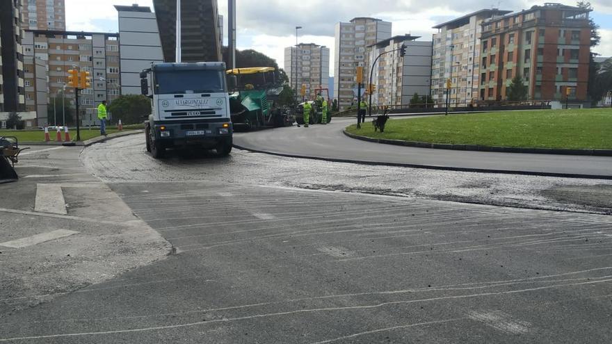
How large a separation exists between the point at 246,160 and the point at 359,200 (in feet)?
23.2

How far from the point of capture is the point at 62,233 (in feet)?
21.5

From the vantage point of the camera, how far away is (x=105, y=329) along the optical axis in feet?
12.1

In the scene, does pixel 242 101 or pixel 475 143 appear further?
pixel 242 101

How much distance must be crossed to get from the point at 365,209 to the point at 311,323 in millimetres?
4425

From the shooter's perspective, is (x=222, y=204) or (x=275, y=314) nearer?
(x=275, y=314)

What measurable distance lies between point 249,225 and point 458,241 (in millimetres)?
2639

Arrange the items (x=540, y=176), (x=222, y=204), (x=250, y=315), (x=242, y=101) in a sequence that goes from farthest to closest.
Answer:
(x=242, y=101), (x=540, y=176), (x=222, y=204), (x=250, y=315)

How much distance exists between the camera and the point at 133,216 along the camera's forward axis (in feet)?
25.1

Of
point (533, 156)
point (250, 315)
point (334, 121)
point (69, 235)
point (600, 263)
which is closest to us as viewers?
point (250, 315)

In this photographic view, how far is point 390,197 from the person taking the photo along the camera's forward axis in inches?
366

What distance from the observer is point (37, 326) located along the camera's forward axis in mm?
3725

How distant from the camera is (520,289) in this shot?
446cm

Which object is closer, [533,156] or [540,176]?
[540,176]

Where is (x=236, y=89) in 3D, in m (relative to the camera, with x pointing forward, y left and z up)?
(28.66, 3.79, 4.45)

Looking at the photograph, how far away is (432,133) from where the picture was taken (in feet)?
77.0

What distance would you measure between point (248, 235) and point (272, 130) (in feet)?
76.9

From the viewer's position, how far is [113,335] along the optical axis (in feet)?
11.8

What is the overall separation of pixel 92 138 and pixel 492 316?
2471 cm

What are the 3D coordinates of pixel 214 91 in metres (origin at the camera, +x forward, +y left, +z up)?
(15.70, 2.72, 2.40)

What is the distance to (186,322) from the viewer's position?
3.79m

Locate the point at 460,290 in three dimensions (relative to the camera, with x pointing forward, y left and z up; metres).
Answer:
(4.43, -1.30, -0.99)

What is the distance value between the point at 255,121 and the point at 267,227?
2318cm
